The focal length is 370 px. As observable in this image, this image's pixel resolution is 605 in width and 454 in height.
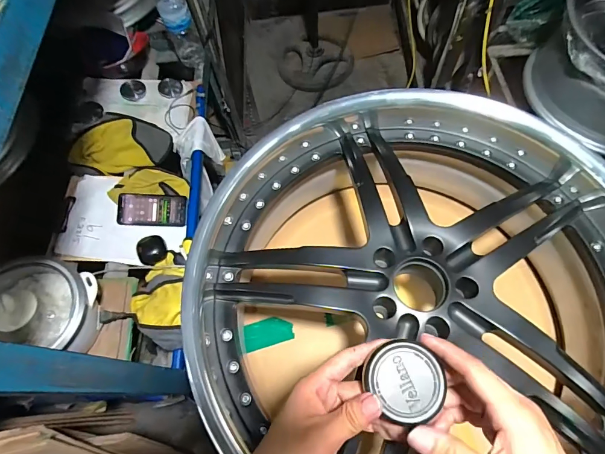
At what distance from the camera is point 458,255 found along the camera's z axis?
1.627ft

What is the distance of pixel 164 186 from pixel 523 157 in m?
0.78

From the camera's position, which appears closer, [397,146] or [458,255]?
[458,255]

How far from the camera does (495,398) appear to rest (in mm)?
272

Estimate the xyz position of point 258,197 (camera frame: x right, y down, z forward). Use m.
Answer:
(-0.069, -0.047, 0.577)

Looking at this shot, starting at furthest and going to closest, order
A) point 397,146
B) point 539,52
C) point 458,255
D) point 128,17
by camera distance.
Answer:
point 128,17 > point 539,52 > point 397,146 > point 458,255

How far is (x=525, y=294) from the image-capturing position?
0.68 meters

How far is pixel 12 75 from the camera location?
374mm

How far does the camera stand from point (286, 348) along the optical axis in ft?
2.05

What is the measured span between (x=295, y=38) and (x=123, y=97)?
1.61 meters

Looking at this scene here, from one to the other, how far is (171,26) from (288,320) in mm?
915

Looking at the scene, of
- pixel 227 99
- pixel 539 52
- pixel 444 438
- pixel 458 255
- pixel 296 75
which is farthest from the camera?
pixel 296 75

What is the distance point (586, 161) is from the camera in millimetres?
499

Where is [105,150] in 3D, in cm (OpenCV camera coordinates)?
(-53.2, -20.7, 98.6)

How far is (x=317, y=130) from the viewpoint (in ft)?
2.04

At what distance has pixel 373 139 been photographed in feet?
1.97

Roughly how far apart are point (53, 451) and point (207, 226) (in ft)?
1.43

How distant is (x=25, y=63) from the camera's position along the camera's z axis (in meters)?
0.40

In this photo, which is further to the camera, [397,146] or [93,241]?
[93,241]

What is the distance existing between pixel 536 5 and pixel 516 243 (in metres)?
0.95

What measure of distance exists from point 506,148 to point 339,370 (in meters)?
0.47

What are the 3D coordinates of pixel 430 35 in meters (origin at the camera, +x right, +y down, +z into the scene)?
(0.622, -0.925, 1.774)

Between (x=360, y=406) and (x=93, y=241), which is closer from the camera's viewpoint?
(x=360, y=406)
